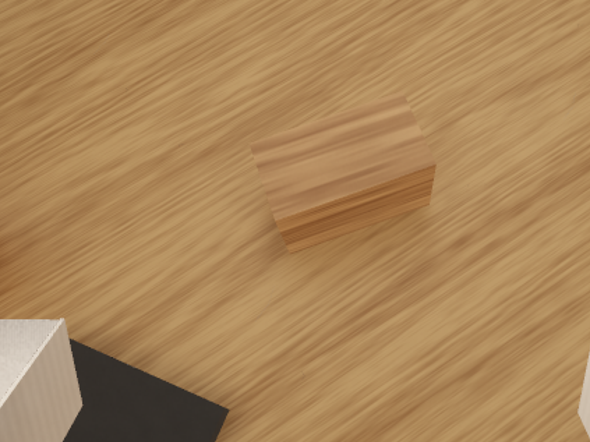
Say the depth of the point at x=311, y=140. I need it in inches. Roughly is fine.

9 inches

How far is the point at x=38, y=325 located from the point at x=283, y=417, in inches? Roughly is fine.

5 inches

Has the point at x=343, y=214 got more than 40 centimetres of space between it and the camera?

No

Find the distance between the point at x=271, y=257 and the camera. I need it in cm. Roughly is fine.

25 centimetres

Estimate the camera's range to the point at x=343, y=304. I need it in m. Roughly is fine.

0.24 metres

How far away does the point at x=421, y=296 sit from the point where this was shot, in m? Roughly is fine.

0.24 metres

